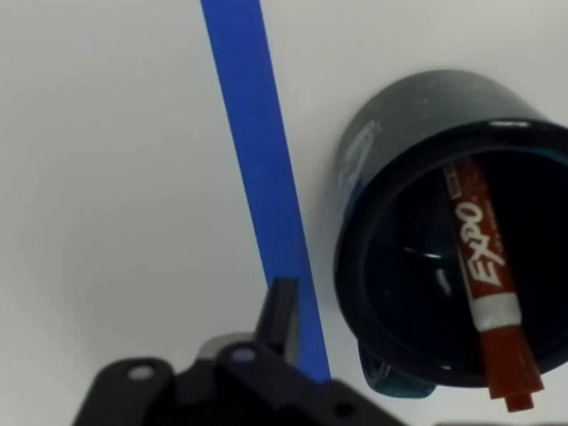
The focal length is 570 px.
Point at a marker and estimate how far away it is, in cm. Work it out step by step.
Location: (488, 265)
Edges: (466, 292), (514, 279)
Size in pixels = √((514 − 466)² + (292 − 279)²) = 50 px
Real size ≈ 1.7 cm
Distance from the camera = focal length × real size ÷ size in pixels = 570 × 1.7 ÷ 50 = 19.4 cm
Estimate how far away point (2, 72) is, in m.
0.242
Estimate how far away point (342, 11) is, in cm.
23.6
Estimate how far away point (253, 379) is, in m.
0.107
